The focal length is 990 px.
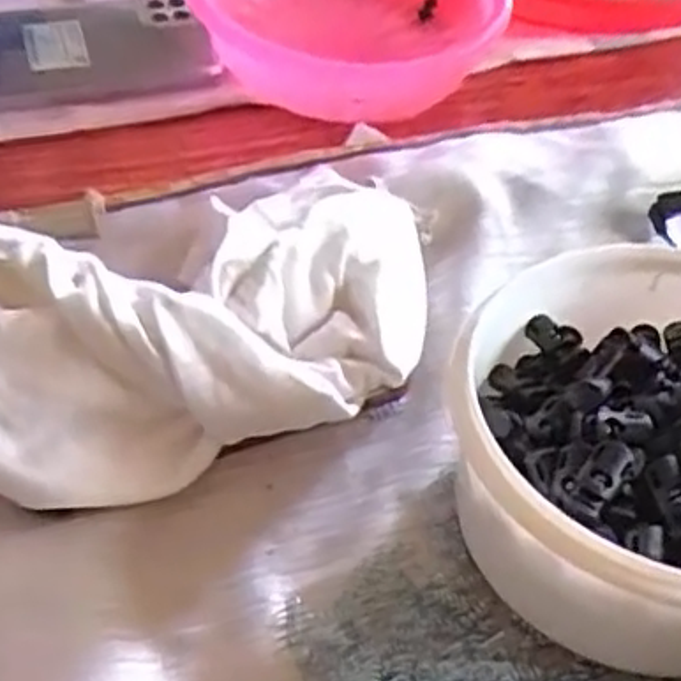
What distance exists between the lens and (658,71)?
64.0 cm

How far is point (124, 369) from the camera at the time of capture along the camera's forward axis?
37.2cm

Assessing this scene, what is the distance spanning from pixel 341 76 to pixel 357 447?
0.719ft

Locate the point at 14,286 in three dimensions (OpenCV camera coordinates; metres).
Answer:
(-0.126, -0.020, 0.397)

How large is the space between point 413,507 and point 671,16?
0.413 m

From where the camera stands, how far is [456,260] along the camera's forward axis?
1.601 feet

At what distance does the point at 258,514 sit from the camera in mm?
394

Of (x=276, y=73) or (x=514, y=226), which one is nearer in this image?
(x=514, y=226)

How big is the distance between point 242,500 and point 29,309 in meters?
0.110

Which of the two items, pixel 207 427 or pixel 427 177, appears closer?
pixel 207 427

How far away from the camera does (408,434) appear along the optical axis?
0.417 metres

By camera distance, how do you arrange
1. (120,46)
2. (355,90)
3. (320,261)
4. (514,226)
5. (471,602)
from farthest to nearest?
1. (120,46)
2. (355,90)
3. (514,226)
4. (320,261)
5. (471,602)

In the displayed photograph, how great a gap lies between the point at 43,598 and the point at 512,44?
42.6 centimetres

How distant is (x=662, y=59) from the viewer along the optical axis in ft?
2.108

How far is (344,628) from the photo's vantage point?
35.0 cm

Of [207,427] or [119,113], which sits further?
[119,113]

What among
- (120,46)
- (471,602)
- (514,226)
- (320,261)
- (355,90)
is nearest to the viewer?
(471,602)

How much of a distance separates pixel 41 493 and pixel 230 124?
28.1cm

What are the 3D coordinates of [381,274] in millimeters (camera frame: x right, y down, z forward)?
(17, -27, 414)

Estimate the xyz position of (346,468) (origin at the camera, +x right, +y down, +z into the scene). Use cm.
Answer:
(0.3, 5.4, 41.0)

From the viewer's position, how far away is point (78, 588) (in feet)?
1.217

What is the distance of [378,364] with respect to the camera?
39.8 centimetres

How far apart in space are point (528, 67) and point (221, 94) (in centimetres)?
18.6
